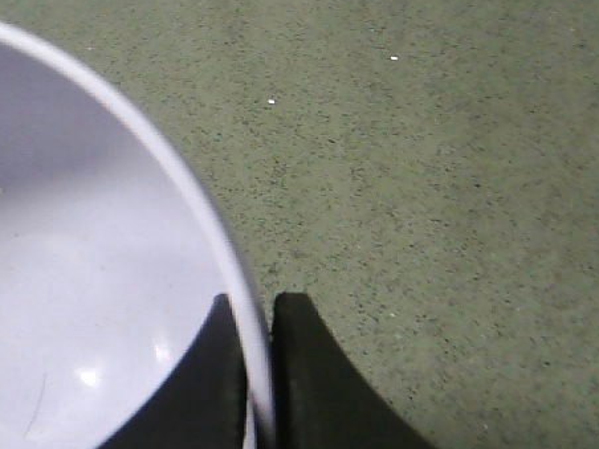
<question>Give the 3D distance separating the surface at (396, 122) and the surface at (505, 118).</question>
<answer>8.7 cm</answer>
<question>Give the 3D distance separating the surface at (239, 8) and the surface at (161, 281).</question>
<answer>61.2 cm</answer>
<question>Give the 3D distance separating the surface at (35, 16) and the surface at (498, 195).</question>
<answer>58.8 cm</answer>
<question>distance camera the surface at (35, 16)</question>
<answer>77.6 cm</answer>
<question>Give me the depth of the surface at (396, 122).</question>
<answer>56.6 cm</answer>
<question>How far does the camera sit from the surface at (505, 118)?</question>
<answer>55.0 cm</answer>
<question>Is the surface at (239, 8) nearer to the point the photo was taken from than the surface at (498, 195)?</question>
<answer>no</answer>
